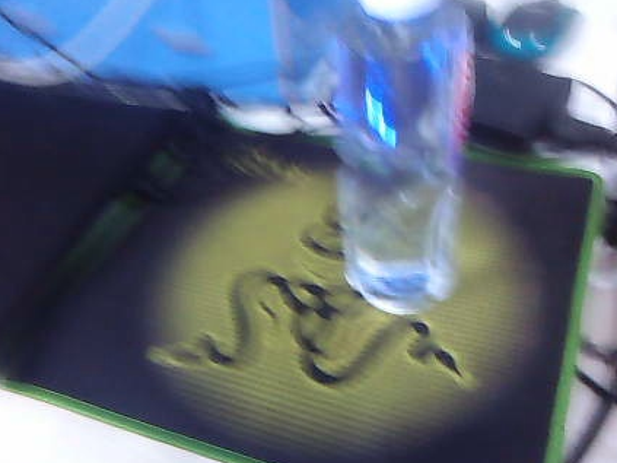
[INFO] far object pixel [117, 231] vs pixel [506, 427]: Pixel [117, 231].
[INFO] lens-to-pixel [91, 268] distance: 0.404 m.
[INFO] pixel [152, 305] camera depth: 0.377 m.
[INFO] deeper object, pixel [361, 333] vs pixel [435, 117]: Pixel [361, 333].
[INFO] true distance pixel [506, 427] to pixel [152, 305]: 0.199 m.
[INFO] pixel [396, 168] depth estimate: 0.299 m.
